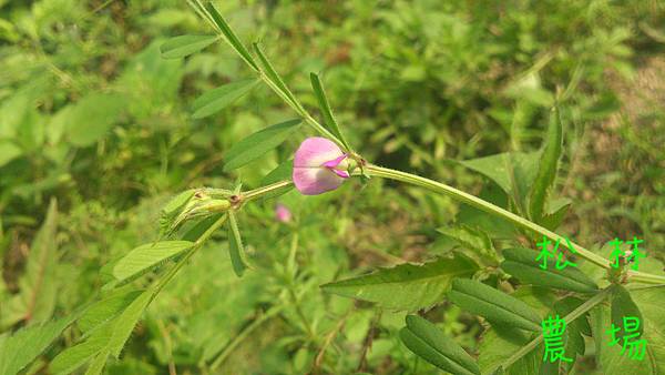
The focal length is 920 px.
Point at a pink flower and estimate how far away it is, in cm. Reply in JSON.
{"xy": [319, 166], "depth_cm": 22.1}
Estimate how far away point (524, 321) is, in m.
0.231
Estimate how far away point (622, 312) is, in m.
0.226
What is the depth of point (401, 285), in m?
0.254
